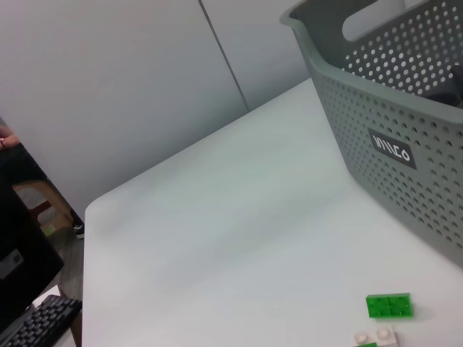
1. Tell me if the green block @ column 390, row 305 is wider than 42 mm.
no
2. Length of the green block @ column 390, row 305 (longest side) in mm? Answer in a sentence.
It comes to about 32 mm.
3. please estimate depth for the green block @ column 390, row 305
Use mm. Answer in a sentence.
It's 338 mm away.
